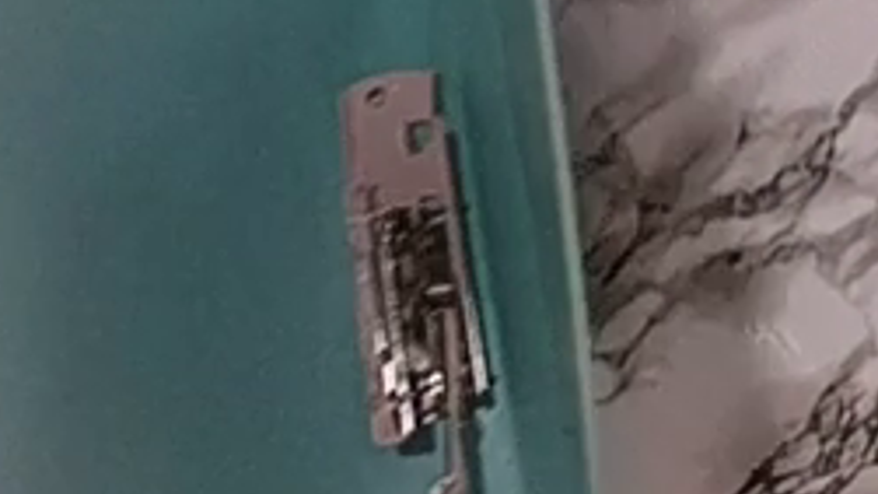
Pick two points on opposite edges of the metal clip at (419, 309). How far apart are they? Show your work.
True size ≈ 3.2 cm
Opposite edges: (358, 316), (469, 304)
Size in pixels = √((469 - 358)² + (316 - 304)²) = 112 px
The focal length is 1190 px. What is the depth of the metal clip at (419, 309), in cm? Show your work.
Depth = focal length × true size / size in pixels = 1190 × 3.2 / 112 = 34.0 cm
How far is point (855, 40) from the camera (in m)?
0.351
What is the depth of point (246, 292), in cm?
34.0
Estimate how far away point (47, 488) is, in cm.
32.7
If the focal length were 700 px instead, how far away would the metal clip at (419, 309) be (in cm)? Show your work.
Depth = focal length × true size / size in pixels = 700 × 3.2 / 112 = 20.0 cm
